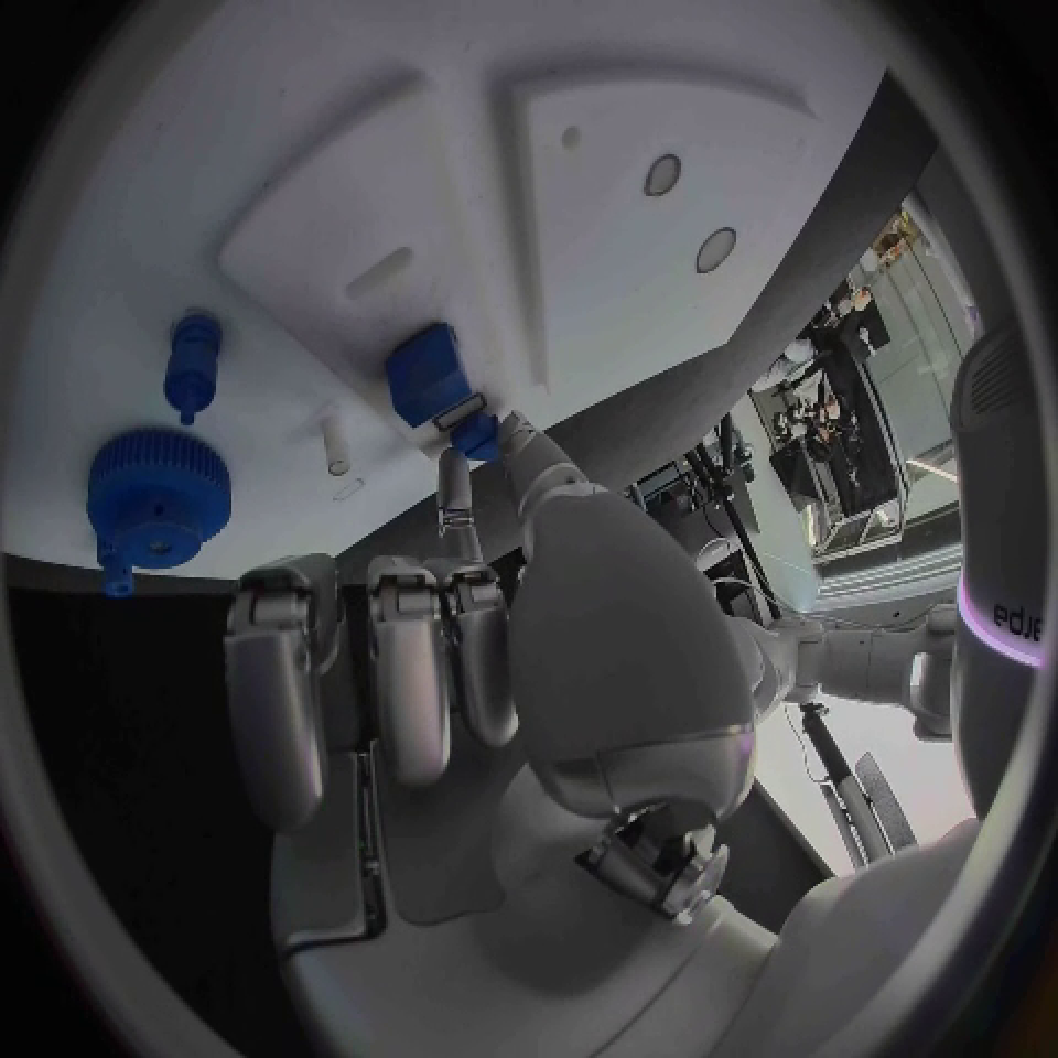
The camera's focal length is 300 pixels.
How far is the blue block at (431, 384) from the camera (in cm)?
7.8
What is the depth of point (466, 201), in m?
0.05
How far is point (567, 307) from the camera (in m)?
0.10
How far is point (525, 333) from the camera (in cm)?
10.6
